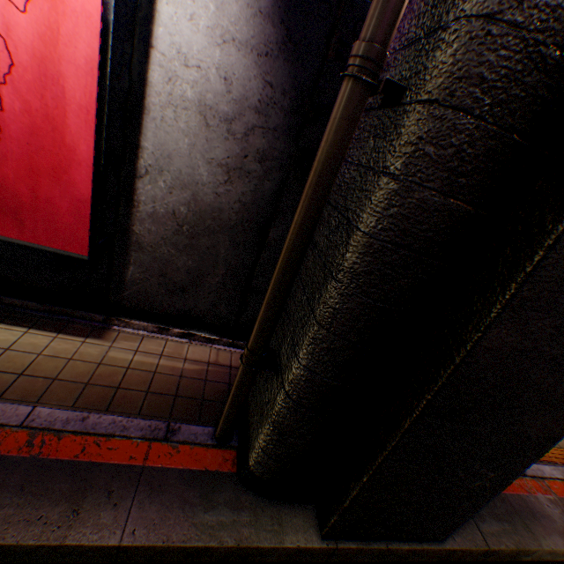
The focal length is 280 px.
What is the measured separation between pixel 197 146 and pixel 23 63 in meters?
1.61

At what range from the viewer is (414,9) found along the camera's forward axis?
1.97m

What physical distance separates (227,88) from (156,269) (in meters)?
2.55

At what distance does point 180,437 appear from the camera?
127 inches

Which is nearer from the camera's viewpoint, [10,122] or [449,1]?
[449,1]

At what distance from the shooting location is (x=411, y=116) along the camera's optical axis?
1678 millimetres

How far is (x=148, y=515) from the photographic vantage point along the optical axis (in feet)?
8.32

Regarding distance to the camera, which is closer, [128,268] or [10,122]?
[10,122]

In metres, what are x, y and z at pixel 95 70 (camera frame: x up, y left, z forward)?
(1.89, 1.67, 2.53)

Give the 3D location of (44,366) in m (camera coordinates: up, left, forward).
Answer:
(-1.02, 2.88, 3.42)

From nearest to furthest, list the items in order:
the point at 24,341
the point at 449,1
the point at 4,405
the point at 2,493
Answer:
1. the point at 449,1
2. the point at 2,493
3. the point at 4,405
4. the point at 24,341

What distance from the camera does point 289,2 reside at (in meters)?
2.97

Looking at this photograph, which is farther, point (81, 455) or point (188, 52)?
point (188, 52)

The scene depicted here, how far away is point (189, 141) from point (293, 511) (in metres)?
4.35

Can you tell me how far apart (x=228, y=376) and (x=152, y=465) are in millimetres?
1517

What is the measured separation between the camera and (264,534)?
270 cm

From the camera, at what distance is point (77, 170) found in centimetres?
288

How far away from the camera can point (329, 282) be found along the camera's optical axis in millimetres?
2217

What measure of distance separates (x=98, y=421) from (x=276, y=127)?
3969 mm

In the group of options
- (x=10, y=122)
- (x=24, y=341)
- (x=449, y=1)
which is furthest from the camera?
(x=24, y=341)

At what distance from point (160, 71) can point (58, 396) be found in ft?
12.4

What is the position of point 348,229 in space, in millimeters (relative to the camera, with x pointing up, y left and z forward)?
(393, -499, 2115)

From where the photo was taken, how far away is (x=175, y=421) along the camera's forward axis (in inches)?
132
